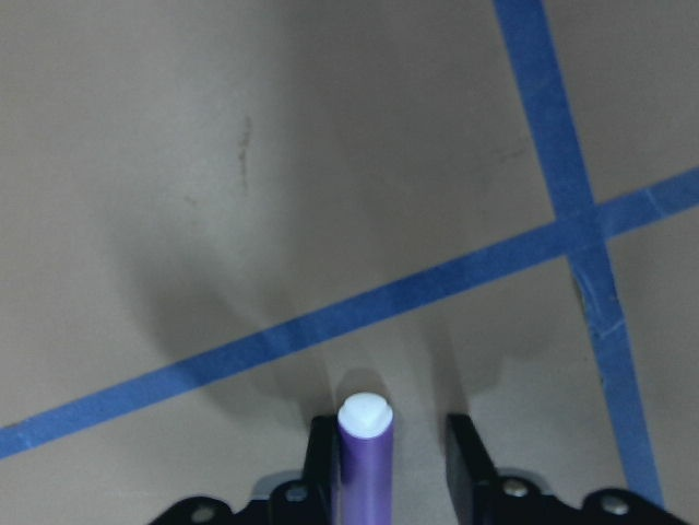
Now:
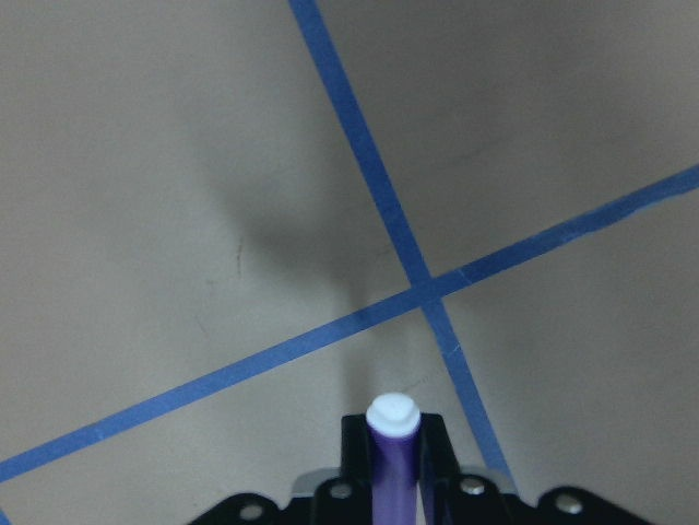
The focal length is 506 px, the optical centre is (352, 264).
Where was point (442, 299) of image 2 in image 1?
[608, 242]
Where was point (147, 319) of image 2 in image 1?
[85, 264]
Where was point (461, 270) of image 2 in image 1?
[651, 191]
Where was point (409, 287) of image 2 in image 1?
[551, 218]
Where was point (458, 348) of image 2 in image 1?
[619, 325]
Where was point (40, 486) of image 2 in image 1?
out of view
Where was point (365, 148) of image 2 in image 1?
out of view
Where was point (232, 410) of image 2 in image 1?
[235, 411]
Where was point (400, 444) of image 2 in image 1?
on the gripper
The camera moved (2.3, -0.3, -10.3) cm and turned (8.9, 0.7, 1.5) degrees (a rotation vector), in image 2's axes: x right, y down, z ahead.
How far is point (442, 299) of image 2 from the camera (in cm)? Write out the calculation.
In image 1: (608, 242)
Lens distortion: small
Without the rotation = (608, 242) rotated by (-8.9, -0.7, -1.5) degrees = (602, 314)
Shift in x = 602 − 442 = 160 px
Pixels from centre = 602 − 352 = 250 px
Depth = (focal length × move right − pixels from centre × move ahead) / shift = (506 × 2.3 − 250 × (-10.3)) / 160 = (1163.8 − (-2575)) / 160 = 3738.8 / 160 = 23.4 cm
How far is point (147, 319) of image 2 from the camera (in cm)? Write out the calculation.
In image 1: (85, 264)
Lens distortion: small
Without the rotation = (85, 264) rotated by (-8.9, -0.7, -1.5) degrees = (75, 351)
Shift in x = 75 − 147 = -72 px
Pixels from centre = 75 − 352 = -277 px
Depth = (focal length × move right − pixels from centre × move ahead) / shift = (506 × 2.3 − (-277) × (-10.3)) / (-72) = (1163.8 − 2853.1) / (-72) = -1689.3 / (-72) = 23.5 cm
